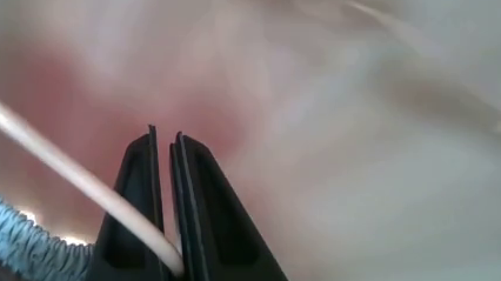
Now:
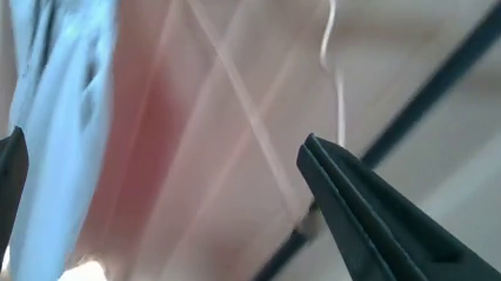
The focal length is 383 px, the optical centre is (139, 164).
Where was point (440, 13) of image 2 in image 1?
out of view
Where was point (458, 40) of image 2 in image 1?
out of view
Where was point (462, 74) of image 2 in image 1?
out of view
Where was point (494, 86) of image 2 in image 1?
out of view
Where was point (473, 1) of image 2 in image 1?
out of view
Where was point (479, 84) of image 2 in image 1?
out of view
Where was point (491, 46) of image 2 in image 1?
out of view
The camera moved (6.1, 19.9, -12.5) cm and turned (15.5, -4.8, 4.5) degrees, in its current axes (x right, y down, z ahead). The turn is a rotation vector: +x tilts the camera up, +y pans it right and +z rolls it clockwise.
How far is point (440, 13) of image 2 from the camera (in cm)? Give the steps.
In image 1: out of view, so can't triangulate
Depth ≈ 40.2 cm
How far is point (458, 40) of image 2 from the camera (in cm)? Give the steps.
In image 1: out of view, so can't triangulate
Depth ≈ 41.7 cm
